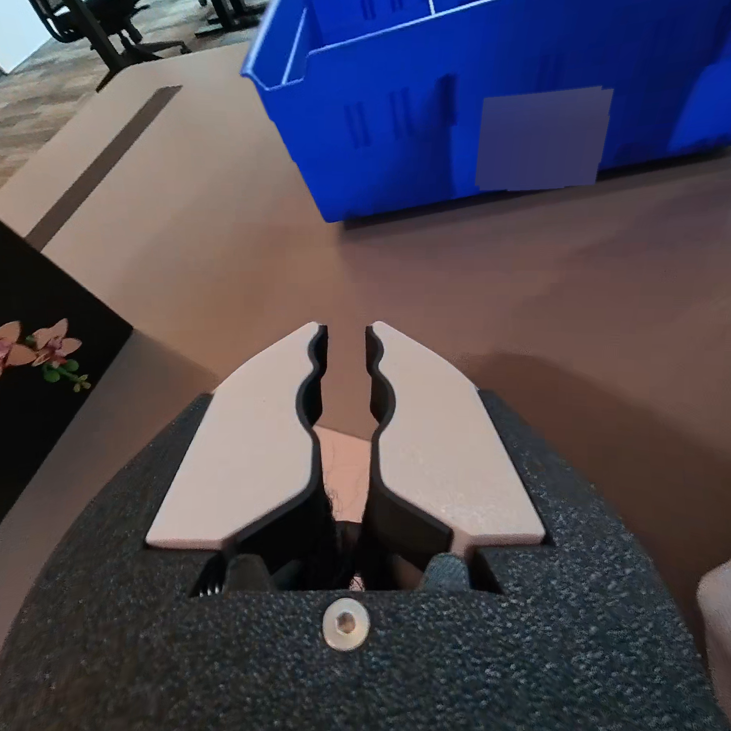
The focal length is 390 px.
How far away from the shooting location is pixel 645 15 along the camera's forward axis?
0.167m

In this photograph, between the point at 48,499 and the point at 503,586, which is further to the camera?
the point at 48,499

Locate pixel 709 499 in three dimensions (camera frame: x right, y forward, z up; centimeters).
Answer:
(13.0, 15.8, -5.1)

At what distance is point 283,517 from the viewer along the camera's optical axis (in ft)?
0.221

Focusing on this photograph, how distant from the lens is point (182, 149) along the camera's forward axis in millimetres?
408

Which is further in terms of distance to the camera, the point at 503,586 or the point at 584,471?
the point at 584,471

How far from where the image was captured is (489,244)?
0.245 meters

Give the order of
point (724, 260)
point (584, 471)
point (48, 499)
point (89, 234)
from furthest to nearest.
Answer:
point (89, 234), point (48, 499), point (724, 260), point (584, 471)

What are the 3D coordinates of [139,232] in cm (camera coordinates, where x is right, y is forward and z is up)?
(-21.0, 34.7, 12.3)

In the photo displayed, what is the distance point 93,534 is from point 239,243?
277 millimetres

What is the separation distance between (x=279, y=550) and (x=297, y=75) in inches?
11.40

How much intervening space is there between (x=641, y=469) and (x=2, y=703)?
0.197m

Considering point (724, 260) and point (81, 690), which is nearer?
point (81, 690)

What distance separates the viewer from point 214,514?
67 millimetres

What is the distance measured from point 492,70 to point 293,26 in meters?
0.164

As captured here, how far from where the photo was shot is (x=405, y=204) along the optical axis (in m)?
0.257

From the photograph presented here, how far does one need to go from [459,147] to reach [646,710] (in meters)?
0.239

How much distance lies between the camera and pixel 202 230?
12.78 inches

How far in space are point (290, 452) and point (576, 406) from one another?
0.154 m

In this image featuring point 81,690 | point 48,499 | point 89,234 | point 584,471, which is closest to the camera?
point 81,690

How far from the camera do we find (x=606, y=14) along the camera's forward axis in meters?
0.166

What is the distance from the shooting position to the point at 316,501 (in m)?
0.072

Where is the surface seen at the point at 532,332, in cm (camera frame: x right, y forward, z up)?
(8.6, 20.9, 1.8)
